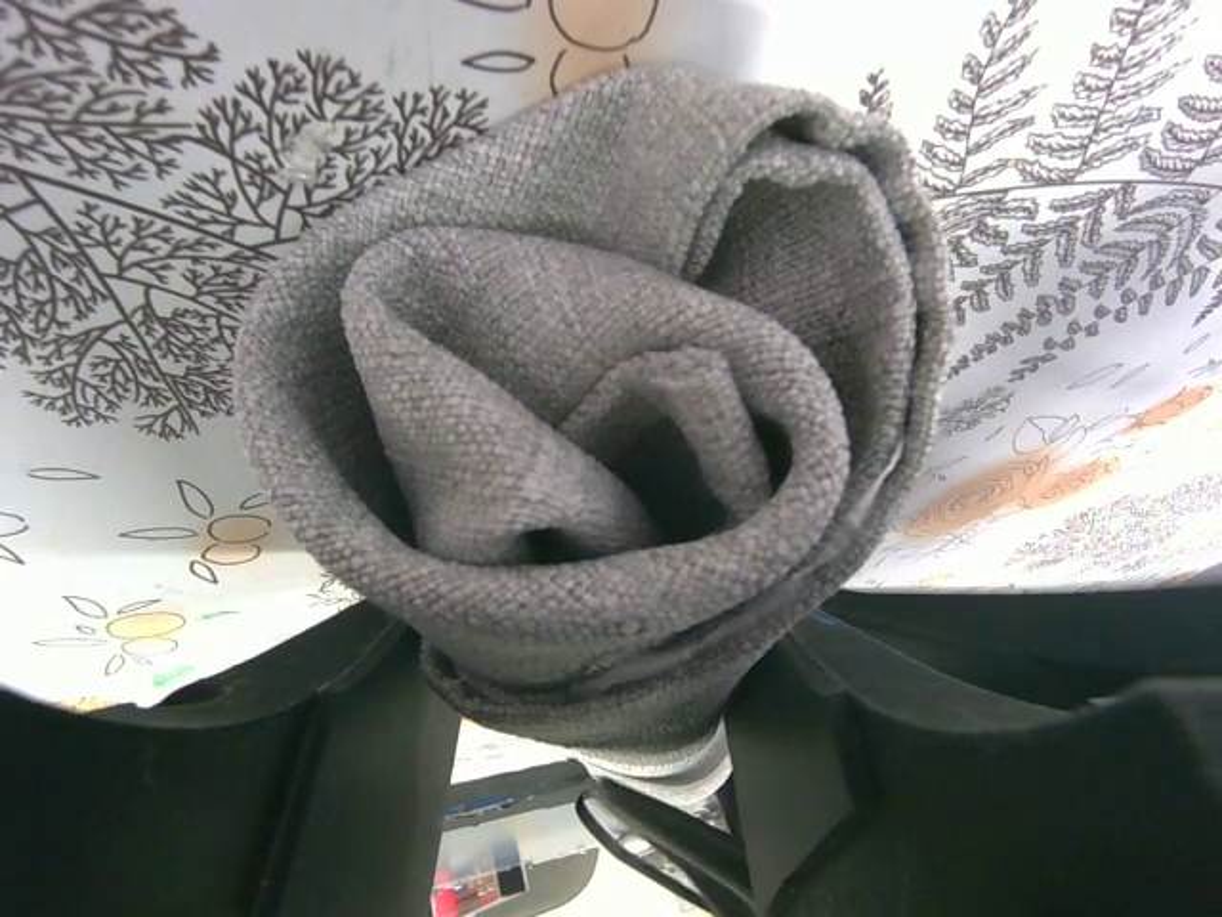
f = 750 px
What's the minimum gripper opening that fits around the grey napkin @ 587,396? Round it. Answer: 7 cm.
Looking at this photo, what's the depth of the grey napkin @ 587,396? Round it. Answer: 8 cm.
